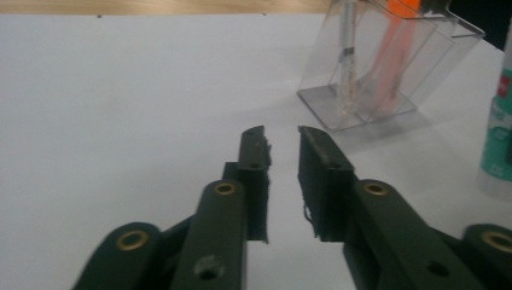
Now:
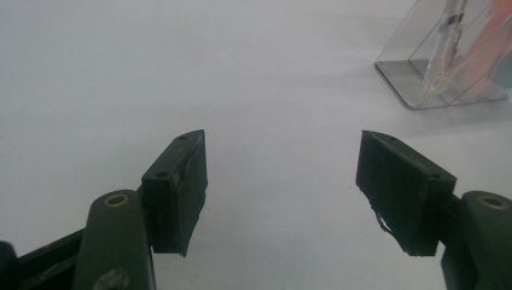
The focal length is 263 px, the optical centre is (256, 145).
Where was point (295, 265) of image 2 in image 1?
out of view
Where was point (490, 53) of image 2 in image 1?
[381, 79]
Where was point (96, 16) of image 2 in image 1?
[12, 78]
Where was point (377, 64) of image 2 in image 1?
[299, 92]
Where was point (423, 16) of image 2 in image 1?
[325, 50]
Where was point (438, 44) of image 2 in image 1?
[341, 73]
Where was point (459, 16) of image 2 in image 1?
[350, 49]
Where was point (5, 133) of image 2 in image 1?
out of view
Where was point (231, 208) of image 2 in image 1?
hidden
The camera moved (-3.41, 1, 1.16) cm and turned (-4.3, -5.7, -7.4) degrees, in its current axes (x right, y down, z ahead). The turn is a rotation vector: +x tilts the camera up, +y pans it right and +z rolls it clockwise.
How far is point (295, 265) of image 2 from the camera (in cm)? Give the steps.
In image 1: out of view, so can't triangulate
Depth by eye ≈ 12.5 cm
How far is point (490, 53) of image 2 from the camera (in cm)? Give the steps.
In image 1: (381, 79)
Lens distortion: small
With the camera's turn undone = (381, 79) rotated by (4.3, 5.7, 7.4) degrees = (427, 73)
Shift in x = 427 − 490 = -63 px
Pixels from centre = 427 − 256 = 171 px
Depth = (focal length × move right − pixels from centre × move ahead) ÷ shift = (263 × (-3.41) − 171 × 1.16) ÷ (-63) = (-896.83 − 198.36) ÷ (-63) = -1095.19 ÷ (-63) = 17.4 cm
